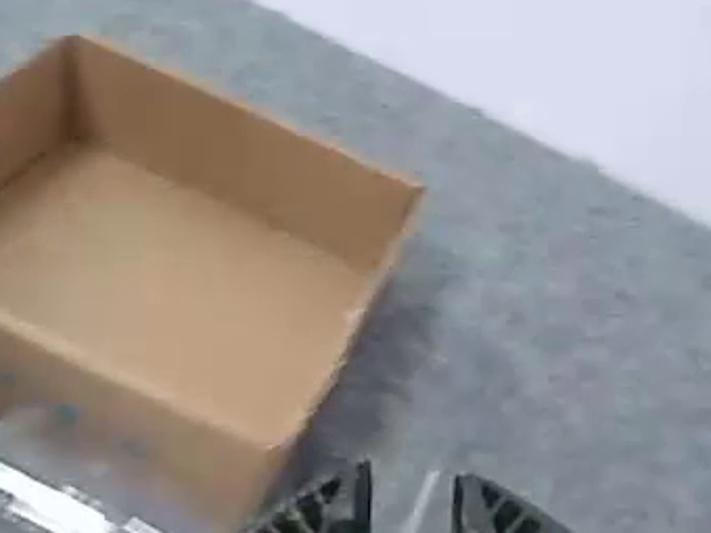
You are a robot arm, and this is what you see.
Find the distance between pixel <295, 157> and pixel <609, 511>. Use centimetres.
20.4
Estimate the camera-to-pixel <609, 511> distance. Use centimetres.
37.5
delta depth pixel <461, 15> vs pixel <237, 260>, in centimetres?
11.6
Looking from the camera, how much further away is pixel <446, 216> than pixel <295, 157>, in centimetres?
7.5
